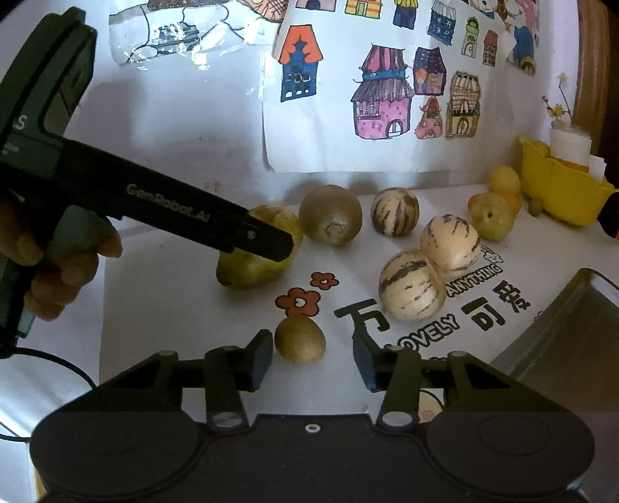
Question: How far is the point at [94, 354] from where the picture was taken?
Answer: 156 mm

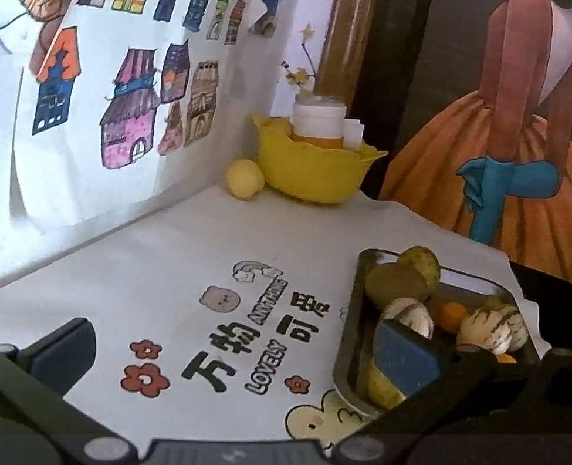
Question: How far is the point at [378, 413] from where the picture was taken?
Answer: 264 mm

